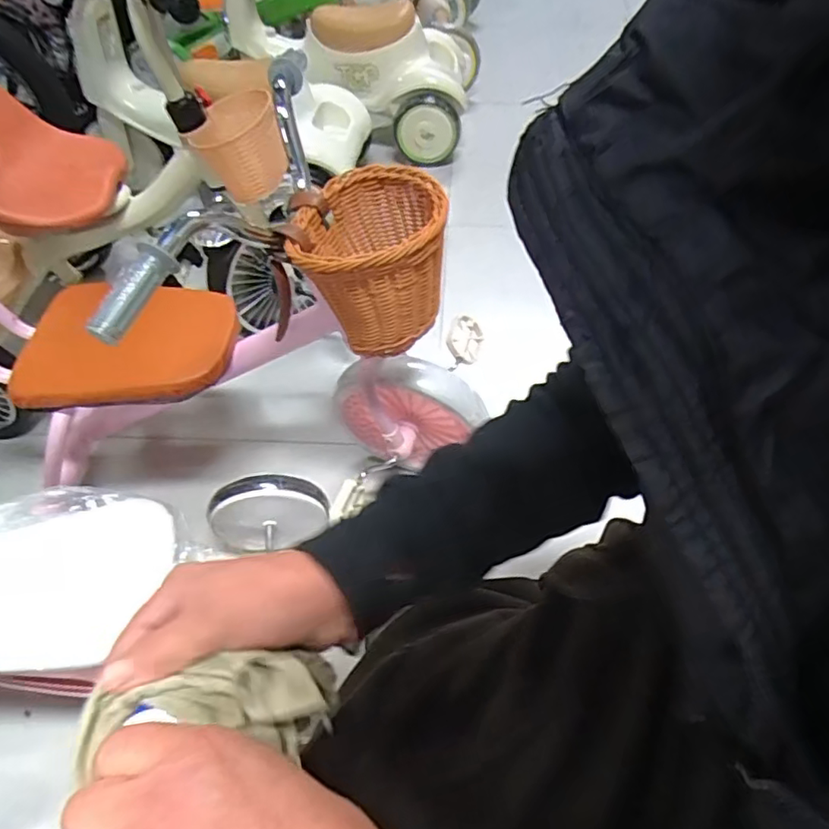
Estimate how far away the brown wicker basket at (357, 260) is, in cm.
61.8
